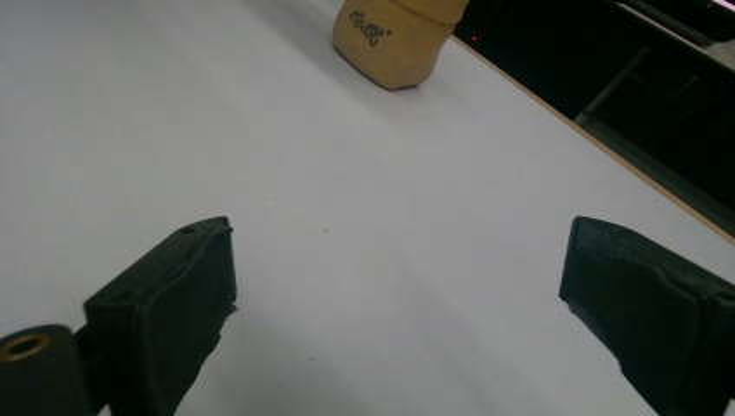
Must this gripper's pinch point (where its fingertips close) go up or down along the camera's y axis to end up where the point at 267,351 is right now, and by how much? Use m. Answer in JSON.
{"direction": "down", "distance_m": 0.040}

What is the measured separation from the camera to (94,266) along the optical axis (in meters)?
0.12

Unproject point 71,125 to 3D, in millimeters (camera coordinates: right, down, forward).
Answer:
(-121, -34, 153)

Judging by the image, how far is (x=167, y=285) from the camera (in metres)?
0.06

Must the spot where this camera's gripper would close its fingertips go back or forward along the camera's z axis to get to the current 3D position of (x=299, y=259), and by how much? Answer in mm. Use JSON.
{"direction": "forward", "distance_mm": 39}

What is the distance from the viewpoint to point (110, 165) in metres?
0.15

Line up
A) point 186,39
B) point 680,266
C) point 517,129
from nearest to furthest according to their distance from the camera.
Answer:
point 680,266 < point 186,39 < point 517,129

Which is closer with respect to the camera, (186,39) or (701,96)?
(186,39)

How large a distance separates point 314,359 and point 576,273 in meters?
0.08

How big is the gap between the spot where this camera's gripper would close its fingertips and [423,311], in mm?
60

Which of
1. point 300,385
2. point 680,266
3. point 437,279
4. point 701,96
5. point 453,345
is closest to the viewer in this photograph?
point 680,266

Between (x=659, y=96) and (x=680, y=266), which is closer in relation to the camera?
(x=680, y=266)

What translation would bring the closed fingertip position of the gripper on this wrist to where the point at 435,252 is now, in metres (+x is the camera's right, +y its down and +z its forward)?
(0.025, 0.015, 0.072)

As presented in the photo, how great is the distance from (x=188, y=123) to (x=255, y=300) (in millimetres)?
99

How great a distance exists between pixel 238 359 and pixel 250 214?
0.200 ft

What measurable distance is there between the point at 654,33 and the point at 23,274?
1.21m

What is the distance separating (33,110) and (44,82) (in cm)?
2.0

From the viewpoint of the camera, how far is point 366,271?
0.524 feet

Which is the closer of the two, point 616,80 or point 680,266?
point 680,266

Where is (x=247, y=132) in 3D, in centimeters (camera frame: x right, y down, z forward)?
(-6.1, -3.8, 19.3)

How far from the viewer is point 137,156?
0.15 meters

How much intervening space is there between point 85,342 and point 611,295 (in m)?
0.10

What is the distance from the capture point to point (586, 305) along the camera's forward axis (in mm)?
83

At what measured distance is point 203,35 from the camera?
0.24 m

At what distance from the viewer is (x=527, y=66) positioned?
163.4 centimetres

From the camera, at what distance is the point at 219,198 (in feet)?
0.52

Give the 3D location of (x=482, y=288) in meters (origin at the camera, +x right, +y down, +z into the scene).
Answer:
(0.055, 0.039, 0.180)
